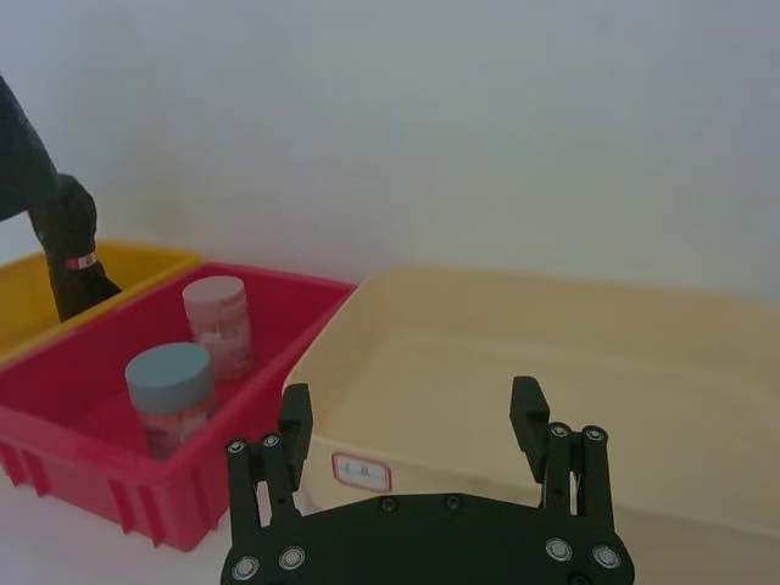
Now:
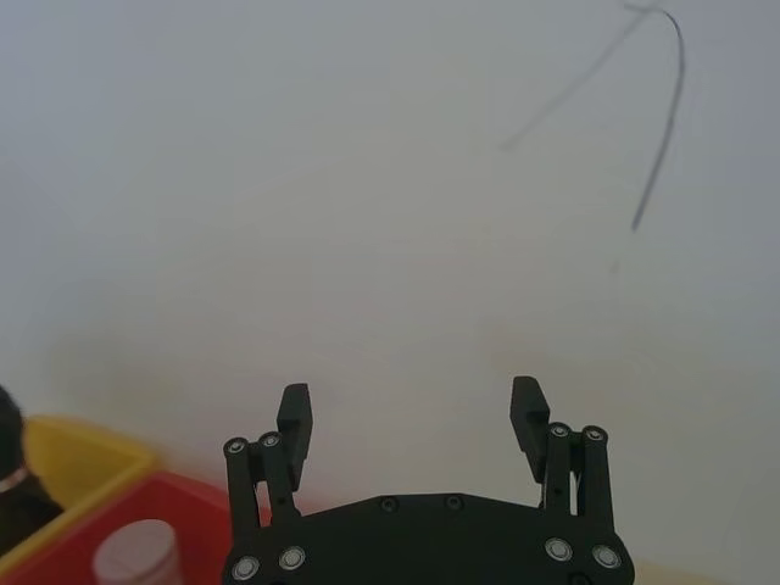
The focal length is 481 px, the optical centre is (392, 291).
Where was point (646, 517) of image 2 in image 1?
[621, 236]
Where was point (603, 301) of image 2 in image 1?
[593, 47]
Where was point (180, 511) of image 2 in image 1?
hidden
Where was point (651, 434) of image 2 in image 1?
[626, 161]
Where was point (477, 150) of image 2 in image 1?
out of view
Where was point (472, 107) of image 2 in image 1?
out of view
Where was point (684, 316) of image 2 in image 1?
[654, 51]
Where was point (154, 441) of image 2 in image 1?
[194, 252]
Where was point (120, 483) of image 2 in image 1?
[178, 268]
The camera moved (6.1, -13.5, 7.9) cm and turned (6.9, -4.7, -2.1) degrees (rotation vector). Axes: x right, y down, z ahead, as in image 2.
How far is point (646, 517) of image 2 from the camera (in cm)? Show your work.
Match in image 1: (621, 236)
Lens distortion: small
Corrected for the turn = (621, 236) rotated by (-6.9, 4.7, 2.1) degrees = (671, 303)
Disparity in y = 303 − 517 = -214 px
Pixels from centre = 303 − 291 = 12 px
Depth = (focal length × move down − pixels from centre × move ahead) / disparity = (481 × (-13.5) − 12 × 7.9) / (-214) = (-6493.5 − 94.8) / (-214) = -6588.3 / (-214) = 30.8 cm
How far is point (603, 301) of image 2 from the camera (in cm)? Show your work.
Match in image 1: (593, 47)
Lens distortion: small
Corrected for the turn = (593, 47) rotated by (-6.9, 4.7, 2.1) degrees = (637, 116)
Disparity in y = 116 − 301 = -185 px
Pixels from centre = 116 − 291 = -175 px
Depth = (focal length × move down − pixels from centre × move ahead) / disparity = (481 × (-13.5) − (-175) × 7.9) / (-185) = (-6493.5 − (-1382.5)) / (-185) = -5111 / (-185) = 27.6 cm
